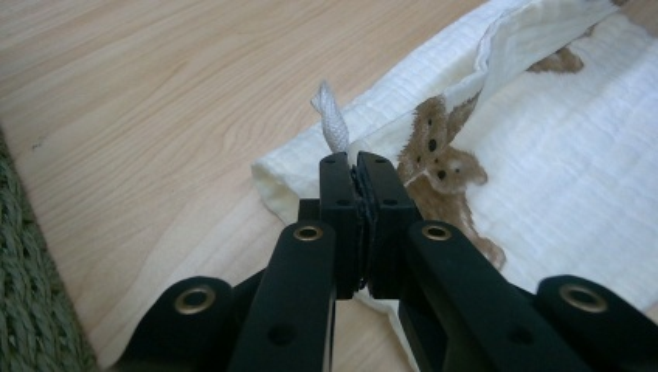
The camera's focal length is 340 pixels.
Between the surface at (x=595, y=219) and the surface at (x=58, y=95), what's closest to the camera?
the surface at (x=595, y=219)
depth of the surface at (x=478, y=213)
around 17.6cm
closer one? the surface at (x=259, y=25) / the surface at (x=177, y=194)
the surface at (x=177, y=194)
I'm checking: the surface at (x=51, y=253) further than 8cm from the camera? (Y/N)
Y
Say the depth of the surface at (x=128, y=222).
around 17.8cm
